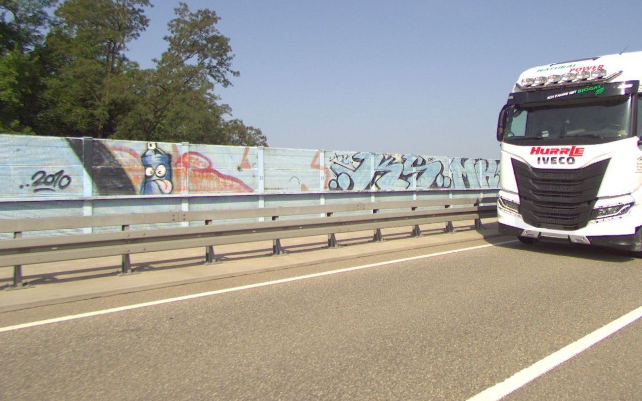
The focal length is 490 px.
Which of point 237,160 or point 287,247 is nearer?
point 287,247

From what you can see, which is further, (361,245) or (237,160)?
(237,160)

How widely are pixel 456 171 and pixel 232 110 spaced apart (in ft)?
164

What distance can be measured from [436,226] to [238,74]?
2479 centimetres

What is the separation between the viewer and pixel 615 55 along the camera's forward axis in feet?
30.2

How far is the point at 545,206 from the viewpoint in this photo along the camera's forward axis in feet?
31.5

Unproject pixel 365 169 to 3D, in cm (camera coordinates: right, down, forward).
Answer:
(130, -89, 1420)

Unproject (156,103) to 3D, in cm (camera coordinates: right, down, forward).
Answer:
(-1080, -610, 3123)

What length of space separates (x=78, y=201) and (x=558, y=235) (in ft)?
29.7

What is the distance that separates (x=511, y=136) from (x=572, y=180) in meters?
1.58

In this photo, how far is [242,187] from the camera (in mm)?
11365

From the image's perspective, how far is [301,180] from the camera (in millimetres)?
12574

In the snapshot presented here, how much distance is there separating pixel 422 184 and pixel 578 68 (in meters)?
7.04

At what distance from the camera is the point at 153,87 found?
31.1 m

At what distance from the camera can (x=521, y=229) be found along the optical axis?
9.99m

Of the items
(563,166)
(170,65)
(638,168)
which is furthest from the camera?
(170,65)

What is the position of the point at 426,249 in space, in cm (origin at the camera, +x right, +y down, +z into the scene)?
(204, 91, 966)

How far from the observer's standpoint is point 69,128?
2801 cm

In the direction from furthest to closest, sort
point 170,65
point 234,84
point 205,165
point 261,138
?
point 234,84, point 261,138, point 170,65, point 205,165

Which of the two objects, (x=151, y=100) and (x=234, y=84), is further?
(x=234, y=84)

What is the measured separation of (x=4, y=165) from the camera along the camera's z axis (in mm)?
8075

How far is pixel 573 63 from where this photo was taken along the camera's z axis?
9.56 meters

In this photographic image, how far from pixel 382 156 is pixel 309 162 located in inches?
113
